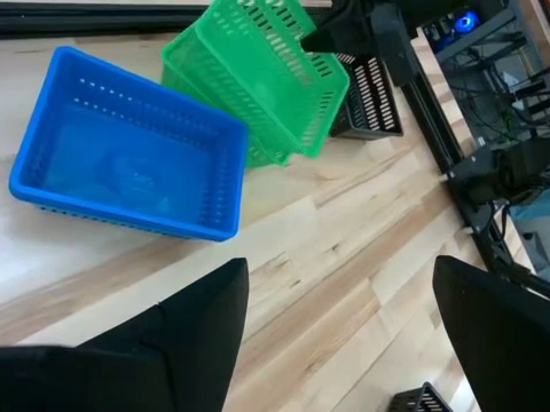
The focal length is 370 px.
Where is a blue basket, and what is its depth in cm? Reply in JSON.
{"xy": [132, 156], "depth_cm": 33.1}
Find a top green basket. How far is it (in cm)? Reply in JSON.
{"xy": [233, 52], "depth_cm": 39.6}
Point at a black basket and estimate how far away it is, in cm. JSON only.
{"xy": [366, 104], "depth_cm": 58.4}
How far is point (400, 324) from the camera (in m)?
0.51
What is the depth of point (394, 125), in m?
0.56
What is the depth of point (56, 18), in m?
0.32
